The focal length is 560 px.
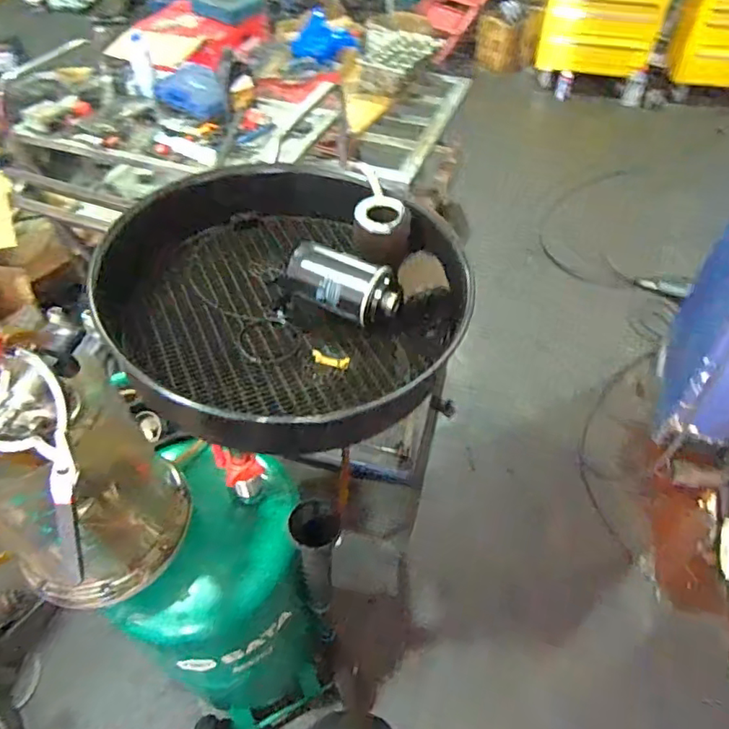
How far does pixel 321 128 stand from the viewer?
6.104 ft

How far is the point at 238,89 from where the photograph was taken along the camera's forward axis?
1743mm

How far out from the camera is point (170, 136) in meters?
1.602

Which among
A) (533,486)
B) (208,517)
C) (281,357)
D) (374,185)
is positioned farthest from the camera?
(533,486)

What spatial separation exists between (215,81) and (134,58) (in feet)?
1.083

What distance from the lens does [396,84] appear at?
2.364 m

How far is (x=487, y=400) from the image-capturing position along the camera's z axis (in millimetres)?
2035

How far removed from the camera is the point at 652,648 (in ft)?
5.187

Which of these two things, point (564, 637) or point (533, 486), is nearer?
point (564, 637)

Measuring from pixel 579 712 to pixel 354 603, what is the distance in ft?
2.232

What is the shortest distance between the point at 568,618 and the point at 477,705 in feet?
1.183

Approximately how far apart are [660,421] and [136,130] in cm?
200.4

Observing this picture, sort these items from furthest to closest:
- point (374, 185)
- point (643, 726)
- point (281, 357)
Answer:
point (643, 726) > point (374, 185) > point (281, 357)

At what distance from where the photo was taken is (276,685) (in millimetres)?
1357

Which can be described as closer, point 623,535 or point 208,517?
point 208,517

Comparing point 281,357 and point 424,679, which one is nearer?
point 281,357

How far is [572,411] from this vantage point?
199.5 centimetres

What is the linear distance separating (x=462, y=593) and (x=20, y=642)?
1.222m

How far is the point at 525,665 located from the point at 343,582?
56.6cm

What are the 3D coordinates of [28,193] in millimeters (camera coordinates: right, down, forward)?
(-905, -465, 1522)

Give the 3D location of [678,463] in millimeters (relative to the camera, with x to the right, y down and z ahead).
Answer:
(1042, 325, 1821)

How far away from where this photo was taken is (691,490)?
1812 millimetres

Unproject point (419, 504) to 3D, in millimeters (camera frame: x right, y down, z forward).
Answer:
(175, 436, 1755)
